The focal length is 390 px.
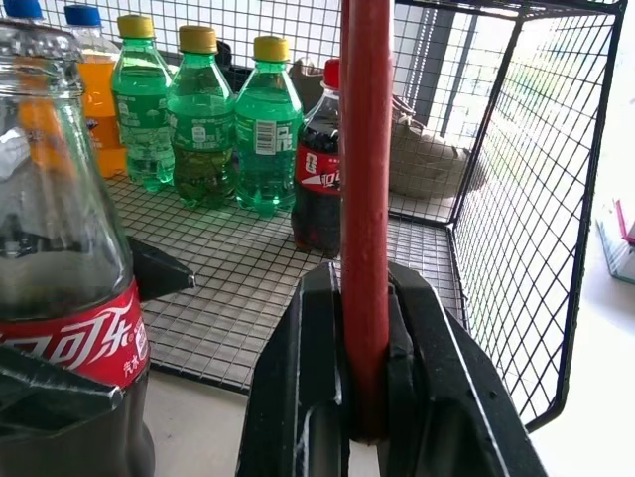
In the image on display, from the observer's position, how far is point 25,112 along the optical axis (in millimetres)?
108

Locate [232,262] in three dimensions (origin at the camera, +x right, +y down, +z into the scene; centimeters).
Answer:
(-6.4, 2.0, 31.5)

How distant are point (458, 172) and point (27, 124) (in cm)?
38.1

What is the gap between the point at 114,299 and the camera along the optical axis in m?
0.131

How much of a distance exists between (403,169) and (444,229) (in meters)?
0.079

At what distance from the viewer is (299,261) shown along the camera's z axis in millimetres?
326

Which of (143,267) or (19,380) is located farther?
(143,267)

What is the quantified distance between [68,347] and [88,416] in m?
0.027

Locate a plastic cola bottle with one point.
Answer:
(319, 170)

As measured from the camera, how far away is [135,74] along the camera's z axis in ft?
1.122

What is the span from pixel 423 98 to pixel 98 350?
66.7cm

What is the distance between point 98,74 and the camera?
36.3cm

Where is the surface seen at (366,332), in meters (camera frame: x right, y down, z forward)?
(0.008, 0.015, 0.061)

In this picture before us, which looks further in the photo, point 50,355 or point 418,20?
point 418,20

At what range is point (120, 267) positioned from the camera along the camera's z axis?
0.136m

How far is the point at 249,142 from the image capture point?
334 millimetres

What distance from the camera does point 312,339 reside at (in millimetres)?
64

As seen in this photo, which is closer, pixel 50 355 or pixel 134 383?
pixel 50 355
